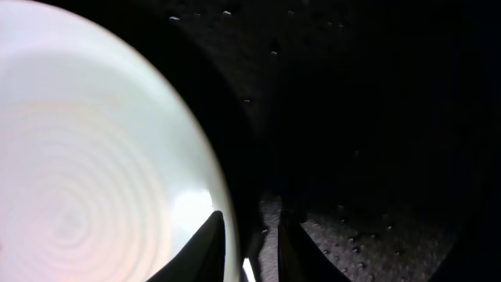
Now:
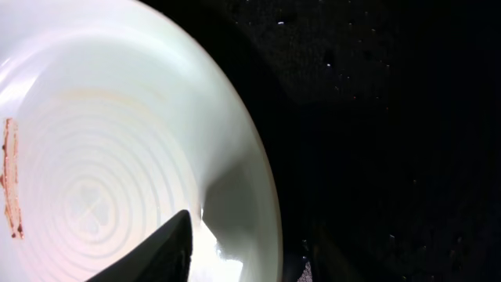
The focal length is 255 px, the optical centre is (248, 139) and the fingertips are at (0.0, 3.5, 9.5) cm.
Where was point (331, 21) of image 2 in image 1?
[273, 10]
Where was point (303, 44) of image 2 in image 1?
[248, 32]
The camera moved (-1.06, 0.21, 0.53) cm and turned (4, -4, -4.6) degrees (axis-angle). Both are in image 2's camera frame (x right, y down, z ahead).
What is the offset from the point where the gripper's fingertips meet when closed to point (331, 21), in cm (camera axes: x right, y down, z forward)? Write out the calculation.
Same point in image 1: (273, 10)
Lens distortion: small
Without the rotation = (273, 10) rotated by (-4, 4, 4.6) degrees = (299, 33)
Shift in x = 299 - 331 = -32 px
Pixels from centre = 299 - 248 = 51 px
Depth = (focal length * move right - pixels from centre * move ahead) / shift = (255 * (-1.06) - 51 * 0.53) / (-32) = (-270.3 - 27.03) / (-32) = -297.33 / (-32) = 9.3 cm
Right of the camera = (x - centre x) * depth / focal length = (331 - 248) * 9.3 / 255 = 3.0 cm
Down from the camera = (y - centre y) * depth / focal length = (21 - 139) * 9.3 / 255 = -4.3 cm
Offset = (right, down, depth) - fingertips = (3.0, -4.3, 9.3) - (0.0, 3.5, 9.5) = (3.0, -7.8, -0.2) cm
Between the fingers? no
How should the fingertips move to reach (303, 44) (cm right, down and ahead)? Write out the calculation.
Same point in image 1: (248, 32)
Lens distortion: small
Without the rotation = (248, 32) rotated by (-4, 4, 4.6) degrees = (273, 53)
Shift in x = 273 - 303 = -30 px
Pixels from centre = 273 - 248 = 25 px
Depth = (focal length * move right - pixels from centre * move ahead) / shift = (255 * (-1.06) - 25 * 0.53) / (-30) = (-270.3 - 13.25) / (-30) = -283.55 / (-30) = 9.5 cm
Right of the camera = (x - centre x) * depth / focal length = (303 - 248) * 9.5 / 255 = 2.0 cm
Down from the camera = (y - centre y) * depth / focal length = (44 - 139) * 9.5 / 255 = -3.5 cm
Offset = (right, down, depth) - fingertips = (2.0, -3.5, 9.5) - (0.0, 3.5, 9.5) = (2.0, -7.0, 0.0) cm
Between the fingers? no
